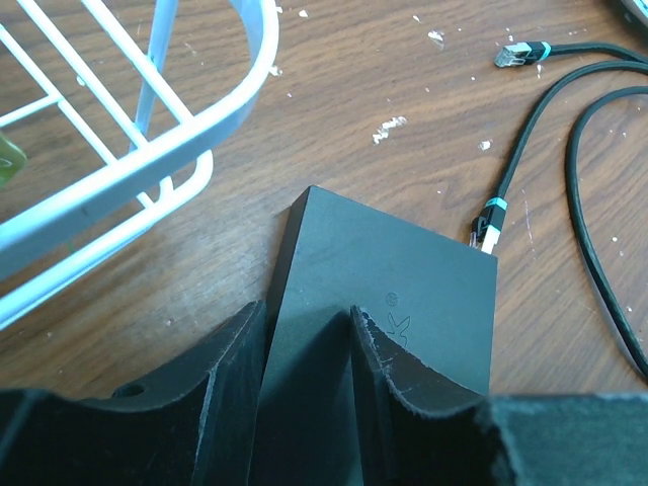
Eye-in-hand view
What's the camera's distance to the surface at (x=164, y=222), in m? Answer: Around 0.157 m.
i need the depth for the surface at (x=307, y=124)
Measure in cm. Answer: Around 19.4 cm.
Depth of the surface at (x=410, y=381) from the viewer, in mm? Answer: Around 78 mm.
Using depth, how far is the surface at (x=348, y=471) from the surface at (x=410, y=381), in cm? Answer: Around 7.9 cm.
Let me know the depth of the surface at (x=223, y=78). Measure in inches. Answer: Around 7.1 in.
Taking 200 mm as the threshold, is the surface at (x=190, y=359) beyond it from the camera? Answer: No.
